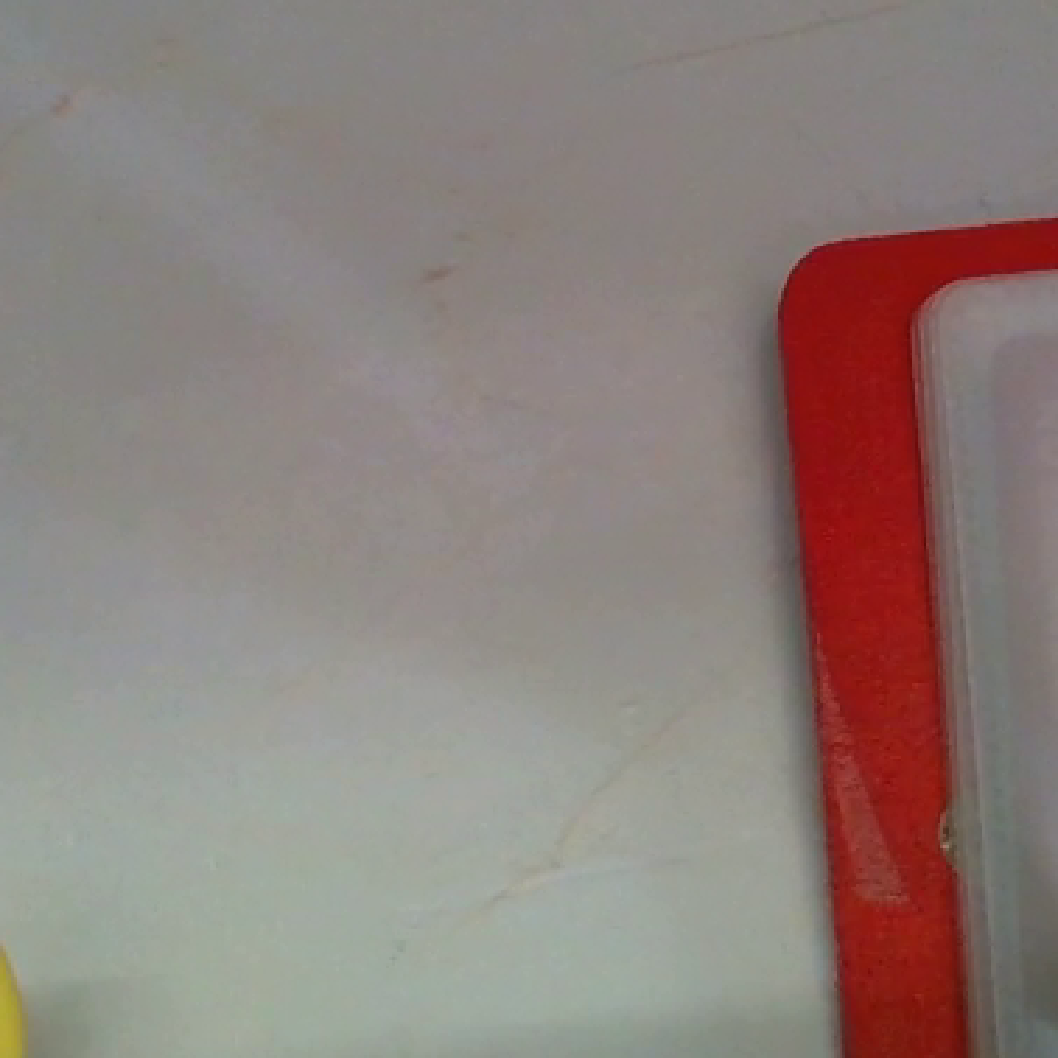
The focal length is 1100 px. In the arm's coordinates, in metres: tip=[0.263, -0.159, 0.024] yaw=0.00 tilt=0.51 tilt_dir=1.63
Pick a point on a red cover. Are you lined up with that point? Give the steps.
Red cover: at (857, 295)
Going straight down, the gripper lands at: (566, 952)
Gap right in the image ≈ 0.028 m
Gap up in the image ≈ 0.061 m
Image right, in the arm's axes = (cos(yaw), sin(yaw)) = (cos(0.00), sin(0.00)) = (1.000, 0.000)
Image up, in the arm's axes = (-sin(yaw), cos(yaw)) = (0.000, 1.000)
Move = gap right × image right + gap up × image up = 0.028 × (1.000, 0.000) + 0.061 × (0.000, 1.000) = (0.028, 0.061) m
Goal = tip + move = (0.263, -0.159) + (0.028, 0.061) = (0.291, -0.098) m
Distance to move = √(0.028² + 0.061²) = 0.067 m
Lined up (within 0.02 m)? 0.067 ≥ 0.02, so no
